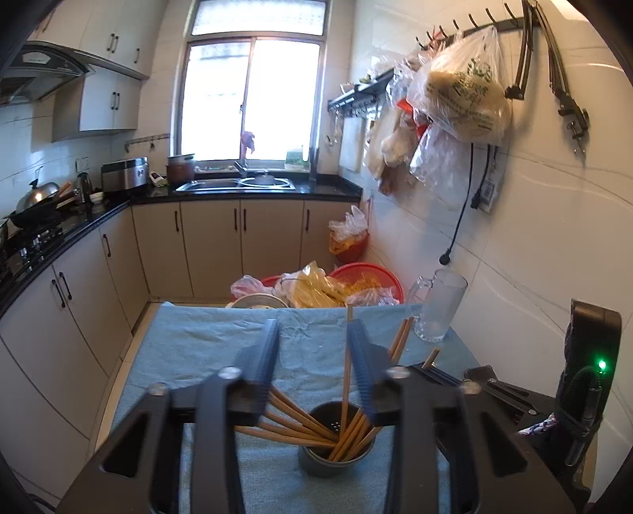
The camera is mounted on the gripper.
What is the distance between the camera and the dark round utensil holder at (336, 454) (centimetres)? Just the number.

22

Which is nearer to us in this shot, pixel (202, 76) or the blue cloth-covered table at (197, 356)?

blue cloth-covered table at (197, 356)

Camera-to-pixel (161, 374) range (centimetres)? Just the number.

33

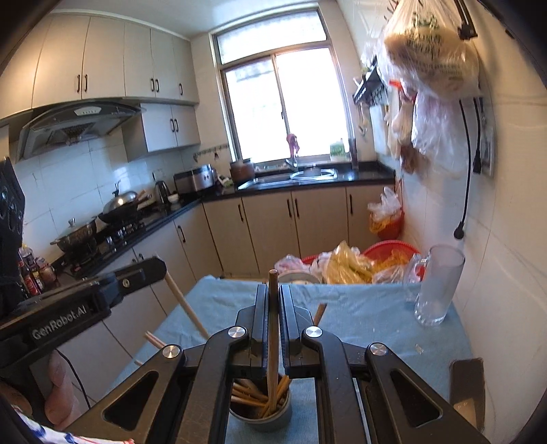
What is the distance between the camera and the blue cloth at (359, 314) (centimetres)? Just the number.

40

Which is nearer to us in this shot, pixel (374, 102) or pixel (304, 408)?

pixel (304, 408)

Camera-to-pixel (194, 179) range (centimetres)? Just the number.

152

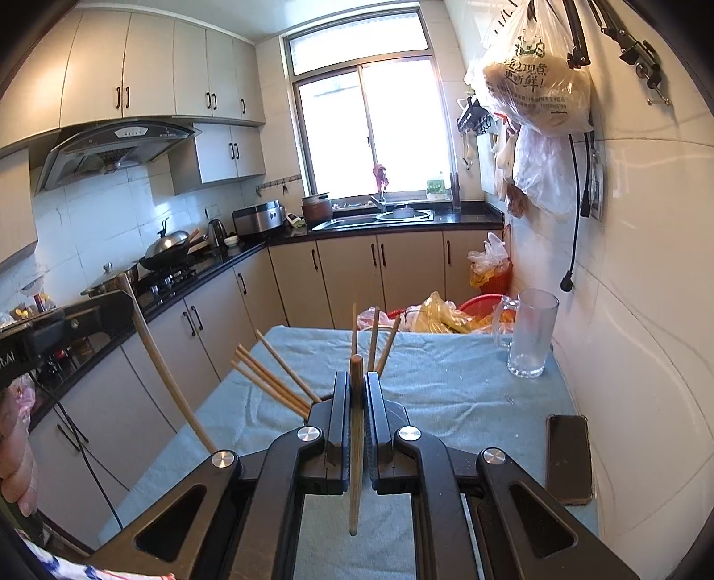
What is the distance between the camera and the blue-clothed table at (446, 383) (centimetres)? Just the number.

47

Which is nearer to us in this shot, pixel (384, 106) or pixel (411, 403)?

pixel (411, 403)

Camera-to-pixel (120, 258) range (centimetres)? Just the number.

112

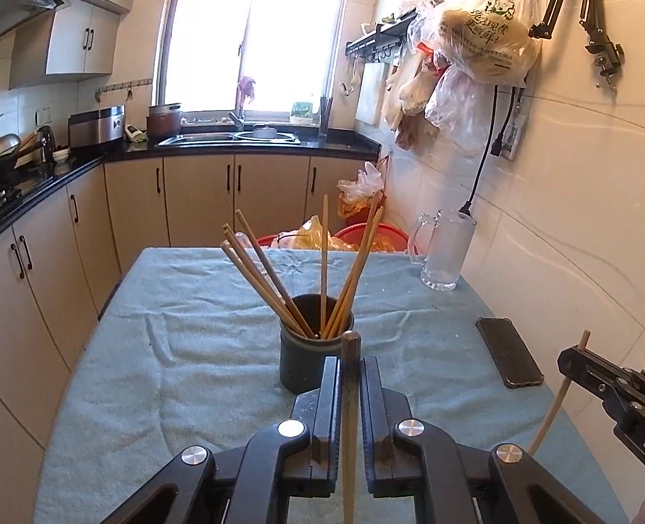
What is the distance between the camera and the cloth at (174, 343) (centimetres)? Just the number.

40

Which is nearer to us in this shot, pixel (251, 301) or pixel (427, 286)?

pixel (251, 301)

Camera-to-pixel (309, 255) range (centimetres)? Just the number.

66

